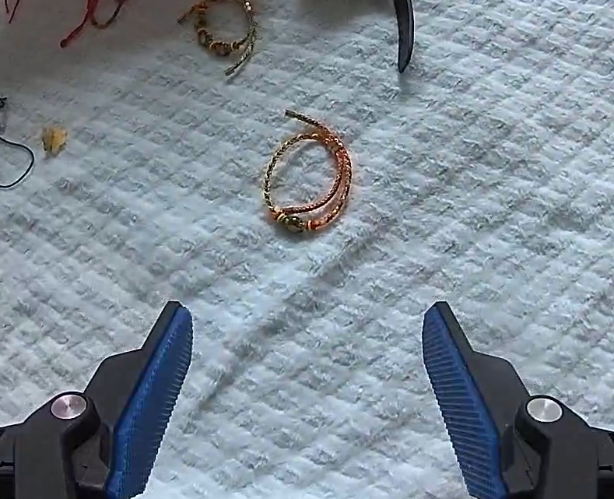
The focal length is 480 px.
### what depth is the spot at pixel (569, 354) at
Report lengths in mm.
233 millimetres.

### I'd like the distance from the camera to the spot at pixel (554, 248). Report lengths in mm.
248 millimetres.

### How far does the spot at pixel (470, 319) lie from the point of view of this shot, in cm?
24.9 centimetres.

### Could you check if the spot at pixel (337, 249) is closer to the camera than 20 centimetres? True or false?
False.

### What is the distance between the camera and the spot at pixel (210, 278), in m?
0.278 metres.

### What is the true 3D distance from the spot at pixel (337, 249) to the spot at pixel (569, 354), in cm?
14.5 centimetres.

